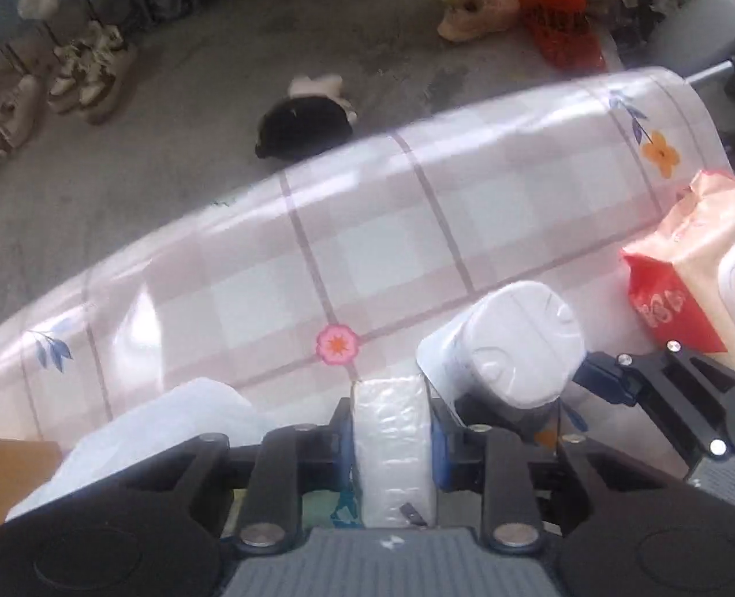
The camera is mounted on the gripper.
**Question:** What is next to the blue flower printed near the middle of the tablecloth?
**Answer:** That flower is pink, not blue

**Question:** What depth would a depth sensor at the camera report for the small white tissue pack at (392, 435)? I need it in centimeters. Tell me briefly.
**Answer:** It's roughly 11.9 cm from the lens.

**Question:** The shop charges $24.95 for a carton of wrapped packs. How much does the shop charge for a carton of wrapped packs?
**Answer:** The shop charges $24.95 for a carton.

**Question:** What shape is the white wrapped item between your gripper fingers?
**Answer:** A long rectangle

**Question:** How far is the big wet wipes pack at (733, 284) from the small white tissue pack at (392, 435)? I need it in centimeters. Tell me briefly.
**Answer:** Approximately 20.4 cm.

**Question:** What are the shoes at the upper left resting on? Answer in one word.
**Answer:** Floor

**Question:** what depth is the big wet wipes pack at (733, 284) at
I need it in centimeters. Tell me briefly.
**Answer:** That's 17.3 cm.

